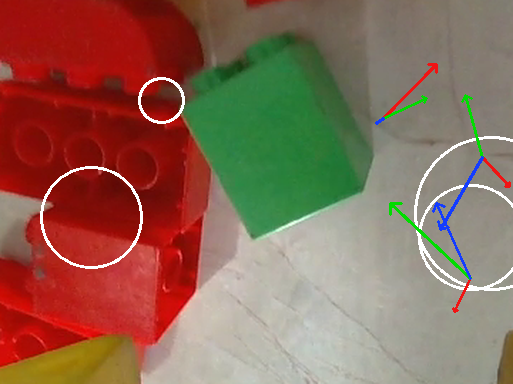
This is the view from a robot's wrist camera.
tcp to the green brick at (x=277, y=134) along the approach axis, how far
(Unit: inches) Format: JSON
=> {"answer_in": 2.1}
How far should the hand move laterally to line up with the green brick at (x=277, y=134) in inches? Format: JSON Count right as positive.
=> {"right_in": -0.4}
